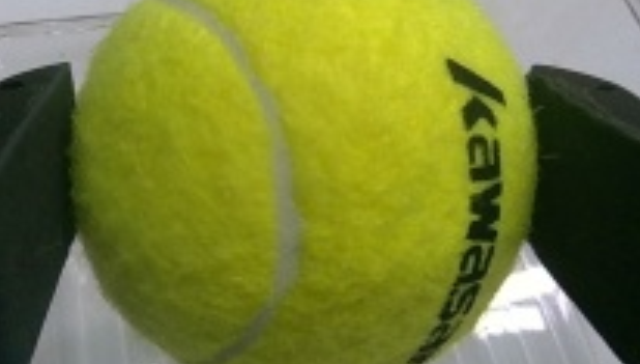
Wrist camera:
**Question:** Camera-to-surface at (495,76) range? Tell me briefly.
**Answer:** Approximately 7.7 cm.

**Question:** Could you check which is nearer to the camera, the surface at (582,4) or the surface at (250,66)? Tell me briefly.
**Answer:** The surface at (250,66) sits closer.

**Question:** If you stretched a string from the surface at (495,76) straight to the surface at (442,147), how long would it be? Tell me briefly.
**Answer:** The distance is about 1.3 cm.

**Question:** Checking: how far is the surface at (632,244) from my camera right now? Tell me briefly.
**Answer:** That's 8.7 cm.

